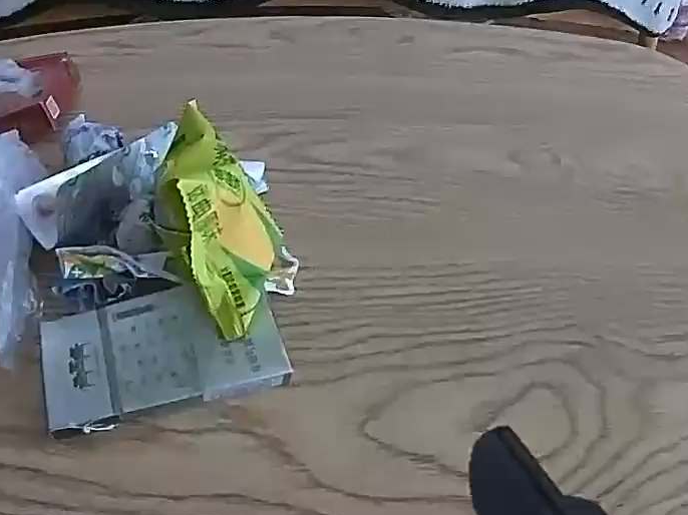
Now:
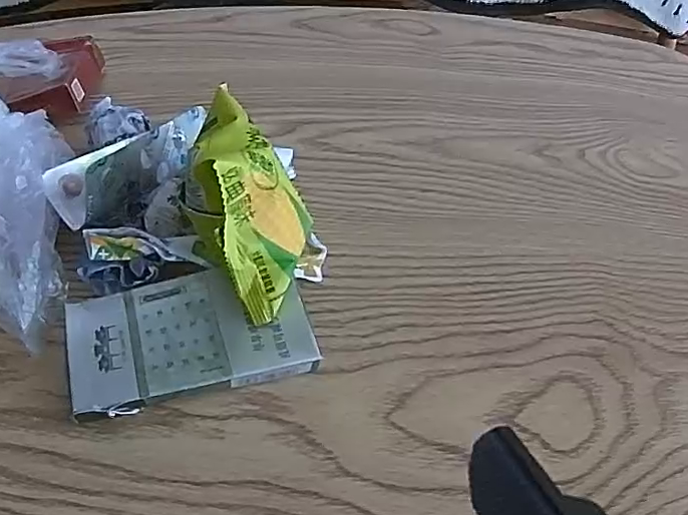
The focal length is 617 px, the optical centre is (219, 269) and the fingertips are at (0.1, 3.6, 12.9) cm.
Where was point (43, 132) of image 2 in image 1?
[16, 152]
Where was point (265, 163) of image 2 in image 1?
[231, 180]
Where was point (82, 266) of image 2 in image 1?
[57, 284]
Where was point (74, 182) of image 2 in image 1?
[47, 202]
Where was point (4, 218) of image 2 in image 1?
out of view
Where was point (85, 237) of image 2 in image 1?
[59, 256]
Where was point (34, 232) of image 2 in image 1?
[8, 252]
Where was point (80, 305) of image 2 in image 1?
[56, 322]
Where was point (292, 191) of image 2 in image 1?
[260, 207]
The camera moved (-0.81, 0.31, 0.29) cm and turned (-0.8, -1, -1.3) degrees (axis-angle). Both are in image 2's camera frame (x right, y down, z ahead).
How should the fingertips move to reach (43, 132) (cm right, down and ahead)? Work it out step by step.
In image 1: (16, 152)
Lens distortion: too large to triangulate
Estimated depth ~ 27.6 cm
Right of the camera ~ -8.2 cm
Down from the camera ~ -6.4 cm
Offset = (right, down, depth) - fingertips = (-8.2, -6.4, 27.6) - (0.1, 3.6, 12.9) = (-8.3, -10.0, 14.7) cm
Between the fingers? no
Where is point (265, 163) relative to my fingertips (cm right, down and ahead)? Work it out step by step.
In image 1: (231, 180)
Lens distortion: small
Corrected for the turn = (231, 180) rotated by (0.8, 1, 1.3) degrees = (244, 172)
Shift in x = 244 - 265 = -21 px
Pixels from centre = 244 - 219 = 25 px
Depth = (focal length * move right - pixels from centre * move ahead) / shift = (617 * (-0.81) - 25 * 0.29) / (-21) = (-499.77 - 7.25) / (-21) = -507.02 / (-21) = 24.1 cm
Right of the camera = (x - centre x) * depth / focal length = (265 - 219) * 24.1 / 617 = 1.8 cm
Down from the camera = (y - centre y) * depth / focal length = (163 - 269) * 24.1 / 617 = -4.1 cm
Offset = (right, down, depth) - fingertips = (1.8, -4.1, 24.1) - (0.1, 3.6, 12.9) = (1.7, -7.7, 11.2) cm
Between the fingers? no
